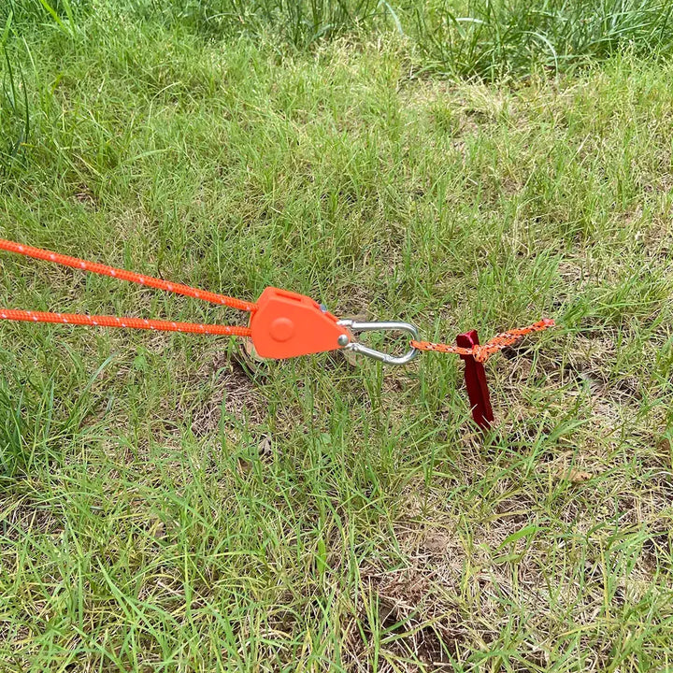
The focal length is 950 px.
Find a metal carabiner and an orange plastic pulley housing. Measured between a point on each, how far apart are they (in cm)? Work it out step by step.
Metal carabiner: at (383, 328), depth ≈ 59.5 cm
Orange plastic pulley housing: at (293, 326), depth ≈ 59.8 cm
Gap across the image ≈ 5.7 cm
Depth gap = 59.8 − 59.5 = 0.3 cm
Straight-line distance = √(gap across the image² + depth gap²) = √(5.7² + 0.3²) = 5.7 cm
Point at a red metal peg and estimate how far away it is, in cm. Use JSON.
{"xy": [476, 382], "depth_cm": 62.8}
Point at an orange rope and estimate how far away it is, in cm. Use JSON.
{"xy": [488, 346], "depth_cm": 61.6}
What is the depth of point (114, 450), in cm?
66.2
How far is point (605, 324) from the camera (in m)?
0.71
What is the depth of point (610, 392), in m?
0.68
